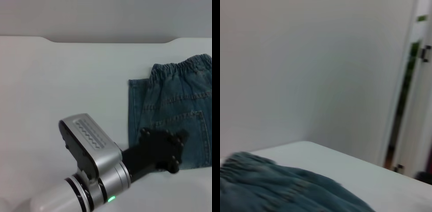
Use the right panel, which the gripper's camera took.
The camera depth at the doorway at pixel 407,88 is 215.1 cm.
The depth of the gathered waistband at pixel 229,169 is 32.4 cm.
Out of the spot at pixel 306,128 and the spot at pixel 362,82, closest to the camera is the spot at pixel 306,128.
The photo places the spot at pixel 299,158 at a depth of 60.4 cm.
